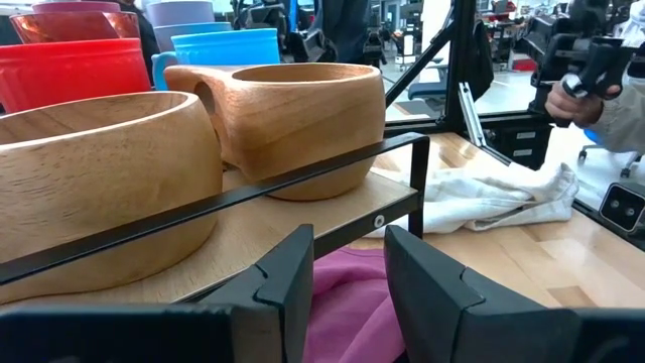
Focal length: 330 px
distance camera the tan mugs at x=301, y=120
(in m) Leave out the unit. -> 0.148
distance camera the surface at x=203, y=159
(in m) Leave out the unit. -> 0.132
distance camera the surface at x=480, y=210
(in m) Leave out the unit. -> 0.375
distance camera the surface at x=335, y=198
(in m) Leave out the unit. -> 0.171
distance camera the surface at x=351, y=121
(in m) Leave out the unit. -> 0.155
